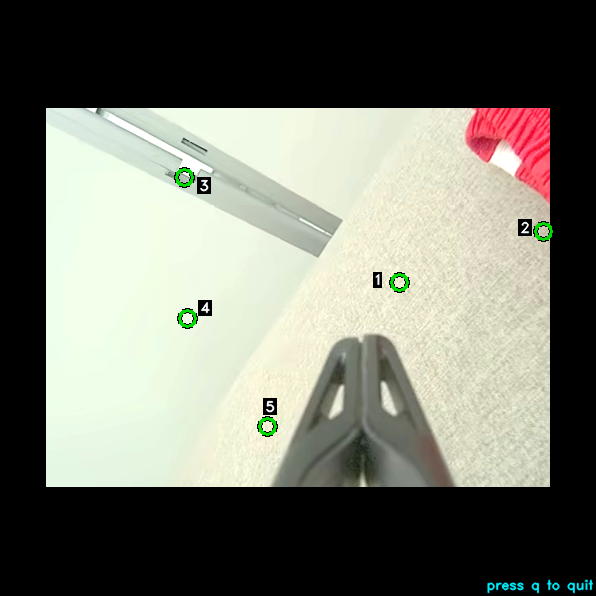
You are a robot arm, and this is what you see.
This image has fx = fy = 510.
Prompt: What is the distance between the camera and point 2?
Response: 21.7 centimetres

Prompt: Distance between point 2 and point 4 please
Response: 57.6 centimetres

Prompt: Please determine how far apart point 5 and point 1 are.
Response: 16.4 centimetres

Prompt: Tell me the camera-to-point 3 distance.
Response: 61.0 centimetres

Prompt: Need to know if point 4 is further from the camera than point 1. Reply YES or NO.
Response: YES

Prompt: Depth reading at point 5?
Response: 39.4 centimetres

